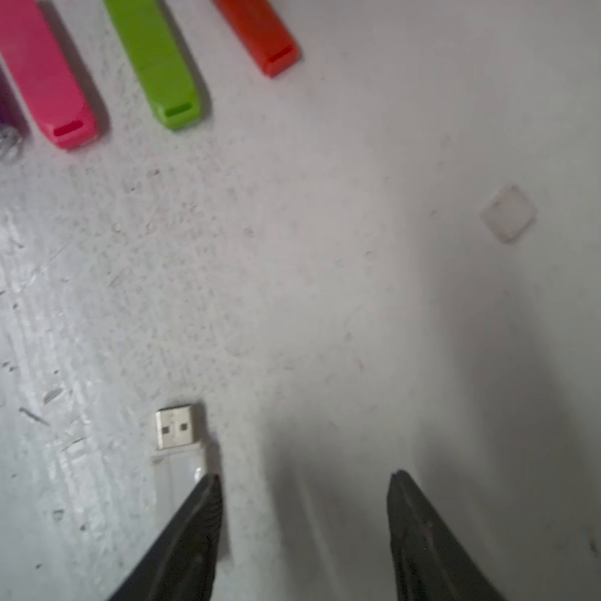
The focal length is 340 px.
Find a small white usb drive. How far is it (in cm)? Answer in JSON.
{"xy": [180, 468], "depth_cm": 12.1}
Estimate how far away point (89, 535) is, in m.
0.115
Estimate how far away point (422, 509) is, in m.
0.078
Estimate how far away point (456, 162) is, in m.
0.150
